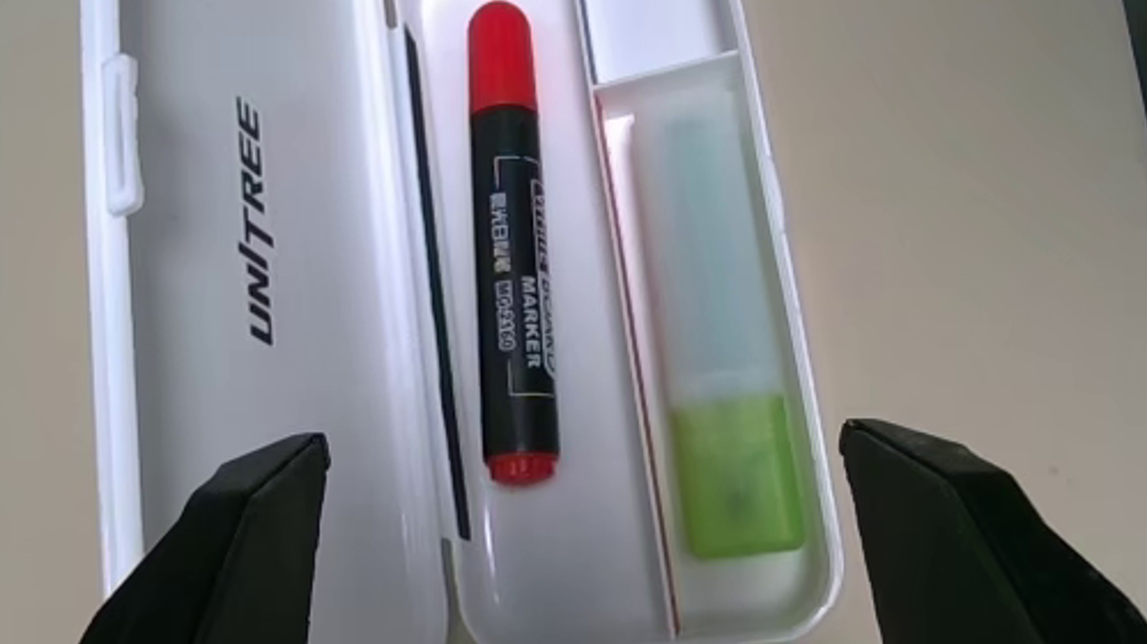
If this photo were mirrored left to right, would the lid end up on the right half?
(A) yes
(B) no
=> A
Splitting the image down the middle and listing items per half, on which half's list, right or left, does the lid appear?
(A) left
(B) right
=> A
